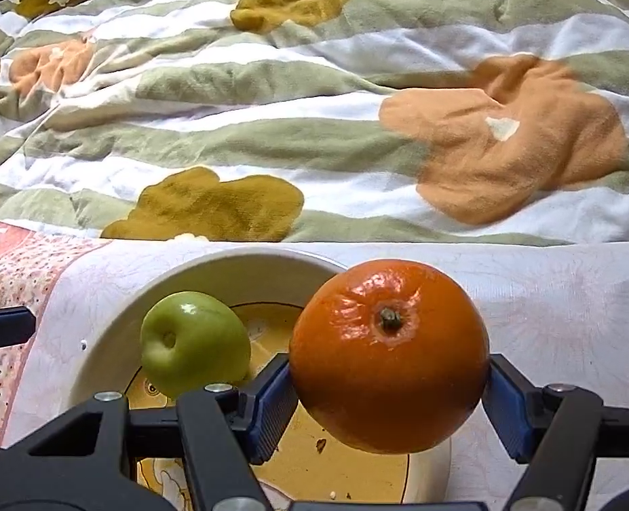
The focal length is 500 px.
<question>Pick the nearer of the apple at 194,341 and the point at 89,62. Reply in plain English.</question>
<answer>The apple at 194,341 is in front.</answer>
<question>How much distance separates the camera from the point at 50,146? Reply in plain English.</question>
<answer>Its depth is about 820 mm.</answer>
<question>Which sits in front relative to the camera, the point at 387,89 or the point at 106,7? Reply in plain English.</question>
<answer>It looks like the point at 387,89 is nearer.</answer>
